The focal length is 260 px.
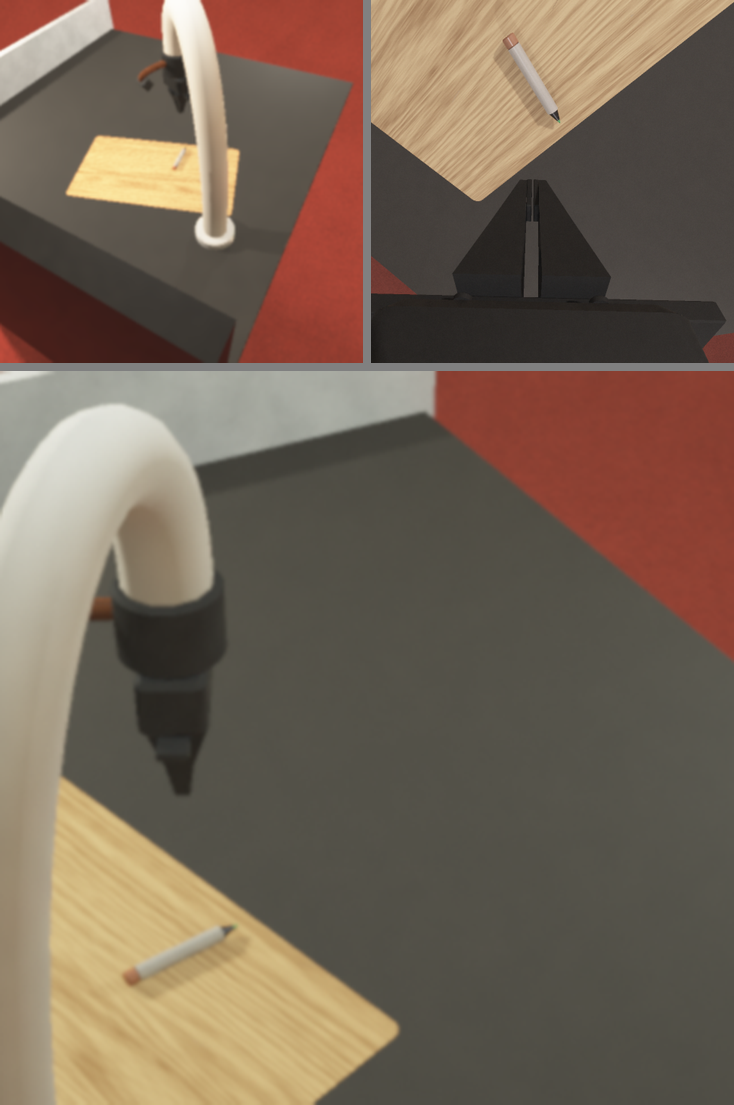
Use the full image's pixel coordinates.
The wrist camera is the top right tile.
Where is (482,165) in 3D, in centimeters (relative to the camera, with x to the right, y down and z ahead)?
(-8.5, -1.9, 30.5)

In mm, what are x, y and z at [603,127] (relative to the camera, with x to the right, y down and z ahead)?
(53, -58, 286)

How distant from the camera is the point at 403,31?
0.729ft

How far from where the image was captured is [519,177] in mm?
317

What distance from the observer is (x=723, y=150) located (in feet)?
1.012

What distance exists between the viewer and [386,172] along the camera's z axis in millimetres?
305

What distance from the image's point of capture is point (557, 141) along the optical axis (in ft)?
0.960

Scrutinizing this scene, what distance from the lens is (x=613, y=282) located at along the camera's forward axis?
445mm

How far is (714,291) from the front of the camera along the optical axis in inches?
18.33

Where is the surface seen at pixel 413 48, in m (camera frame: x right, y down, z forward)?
(-0.129, -0.123, 0.230)

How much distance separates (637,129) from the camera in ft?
0.948

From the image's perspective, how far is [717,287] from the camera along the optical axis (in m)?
0.460
